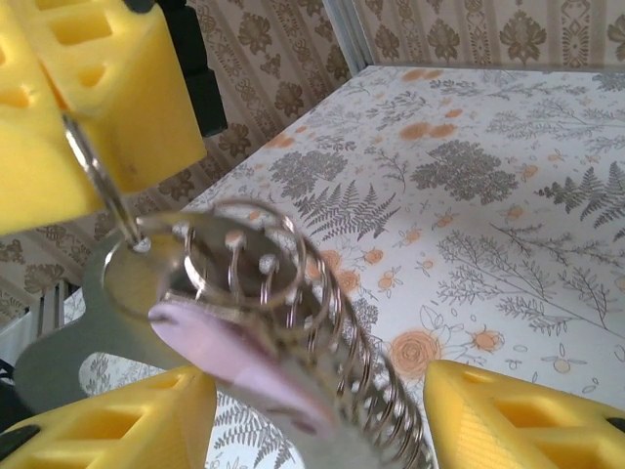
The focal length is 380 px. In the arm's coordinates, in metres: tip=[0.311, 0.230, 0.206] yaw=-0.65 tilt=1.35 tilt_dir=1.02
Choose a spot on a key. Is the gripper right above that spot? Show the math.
Key: pixel (239, 357)
Spot straight below the gripper: (320, 379)
Error right in the picture: about -0.008 m
Error up in the picture: about -0.004 m
Picture right, in the arm's axes = (cos(yaw), sin(yaw)) = (cos(-0.65), sin(-0.65)) = (0.796, -0.605)
Picture up, in the arm's axes = (-sin(yaw), cos(yaw)) = (0.605, 0.796)
Move = error right * picture right + error up * picture up = -0.008 * (0.796, -0.605) + (-0.004) * (0.605, 0.796) = (-0.009, 0.002) m
Goal = tip + move = (0.311, 0.230) + (-0.009, 0.002) = (0.302, 0.232) m
Distance to move = sqrt((-0.009)^2 + 0.002^2) = 0.009 m
Lined up (within 0.02 m)? 0.009 < 0.02, so yes
